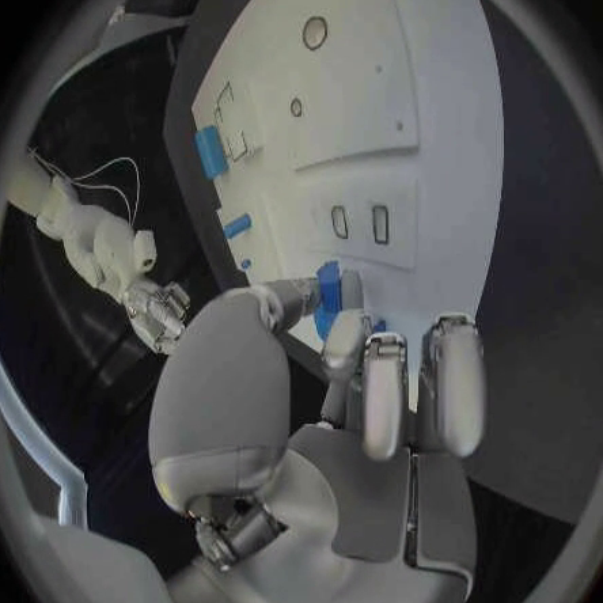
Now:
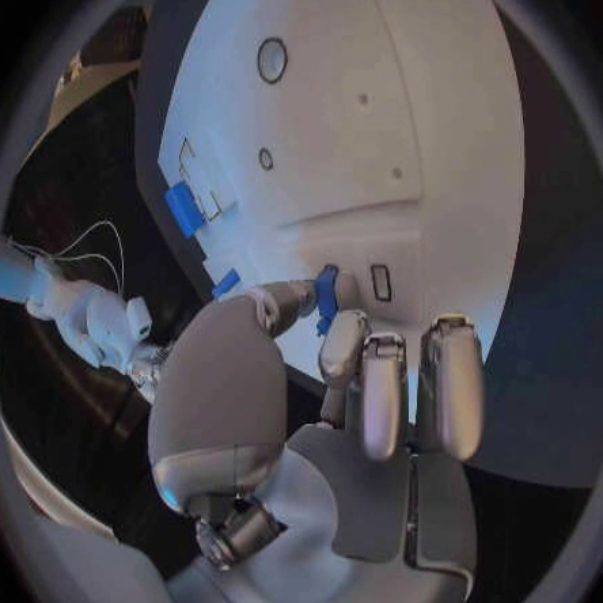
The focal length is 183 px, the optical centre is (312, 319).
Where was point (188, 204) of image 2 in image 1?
[215, 146]
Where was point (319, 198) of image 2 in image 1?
[335, 144]
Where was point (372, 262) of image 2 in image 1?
[374, 203]
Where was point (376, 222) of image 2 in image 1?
[381, 169]
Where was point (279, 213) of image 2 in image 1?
[299, 157]
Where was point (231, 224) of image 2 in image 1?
[253, 169]
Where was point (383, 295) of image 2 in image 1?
[381, 238]
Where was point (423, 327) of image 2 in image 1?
[415, 279]
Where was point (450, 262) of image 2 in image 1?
[442, 211]
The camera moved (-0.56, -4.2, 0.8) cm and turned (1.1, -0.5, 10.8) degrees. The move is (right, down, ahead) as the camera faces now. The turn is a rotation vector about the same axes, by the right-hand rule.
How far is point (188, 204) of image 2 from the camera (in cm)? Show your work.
In image 1: (215, 146)
Lens distortion: too large to triangulate
Depth by eye ~ 18.7 cm
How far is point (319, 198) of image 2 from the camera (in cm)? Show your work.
In image 1: (335, 144)
Lens distortion: too large to triangulate
Depth by eye ~ 10.2 cm
